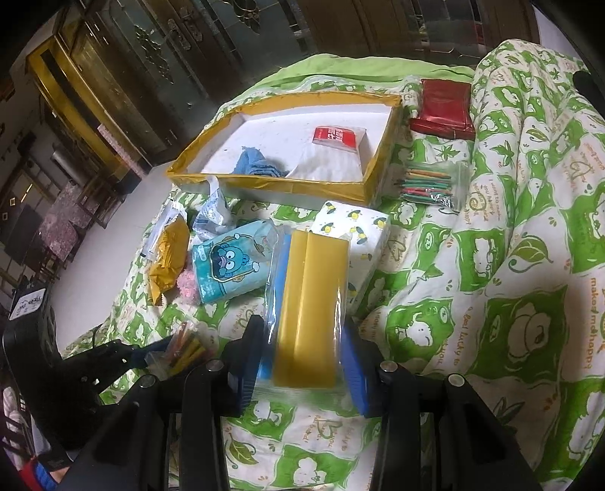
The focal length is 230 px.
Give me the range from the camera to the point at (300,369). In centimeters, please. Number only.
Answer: 10.3
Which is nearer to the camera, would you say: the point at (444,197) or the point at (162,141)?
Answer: point at (444,197)
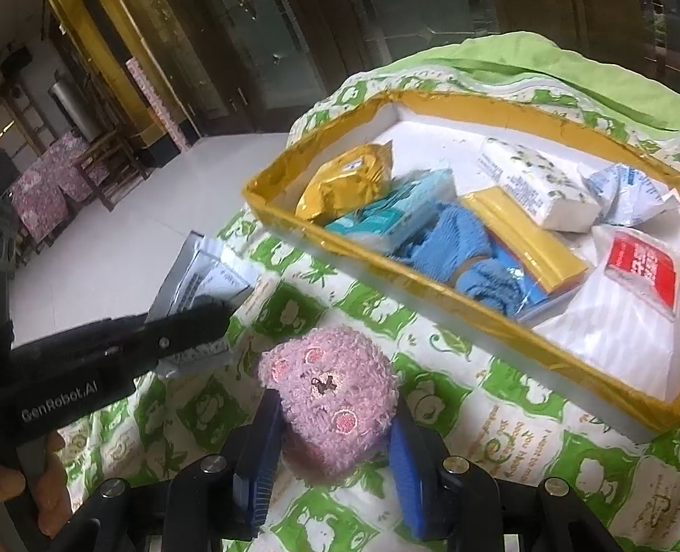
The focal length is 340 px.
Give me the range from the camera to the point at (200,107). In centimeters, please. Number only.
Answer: 211.7
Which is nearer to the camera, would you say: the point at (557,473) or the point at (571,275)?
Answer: point at (557,473)
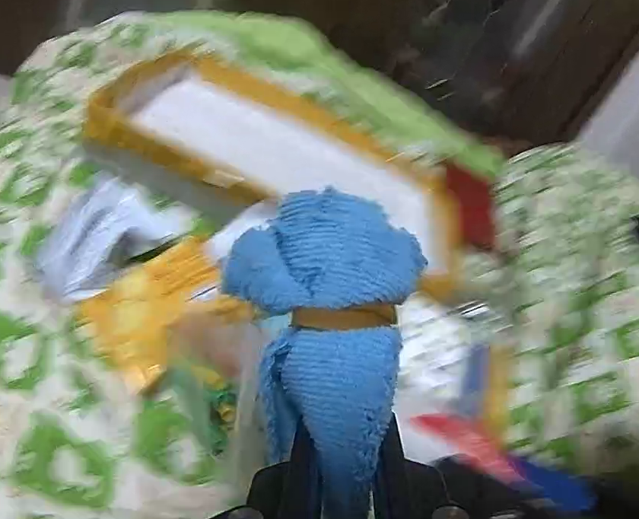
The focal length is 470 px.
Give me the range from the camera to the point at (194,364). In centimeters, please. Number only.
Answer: 19.7
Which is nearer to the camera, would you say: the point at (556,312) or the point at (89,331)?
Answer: point at (89,331)
